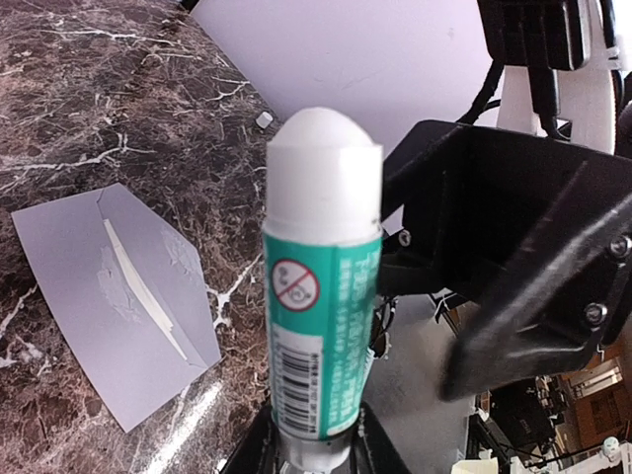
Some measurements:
Input: Which sits in front relative to the camera, the envelope seen at (109, 295) or the spot at (288, 79)?
Output: The envelope seen at (109, 295).
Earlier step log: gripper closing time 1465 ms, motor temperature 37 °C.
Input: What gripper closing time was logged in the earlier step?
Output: The logged gripper closing time was 1465 ms.
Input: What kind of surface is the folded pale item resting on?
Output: A dark, white-veined marble-look surface
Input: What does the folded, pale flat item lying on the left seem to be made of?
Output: It seems to be made of paper.
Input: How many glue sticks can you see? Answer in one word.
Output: One
